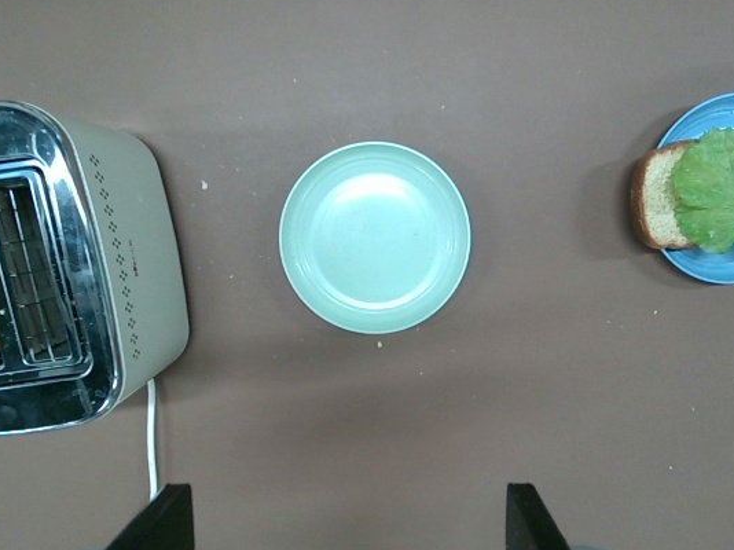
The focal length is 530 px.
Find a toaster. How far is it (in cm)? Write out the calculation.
Pixel: (61, 198)
Edge pixels: (64, 117), (64, 426)
Span in pixels = 426 - 117 = 309 px
True span ≈ 23.6 cm
Distance from the camera = focal length · true span / span in pixels = 530 · 23.6 / 309 = 40.5 cm
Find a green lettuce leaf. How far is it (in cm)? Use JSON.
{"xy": [718, 211], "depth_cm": 52.9}
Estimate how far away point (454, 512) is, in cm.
63.3
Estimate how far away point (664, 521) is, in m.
0.642
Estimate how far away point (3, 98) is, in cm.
54.2
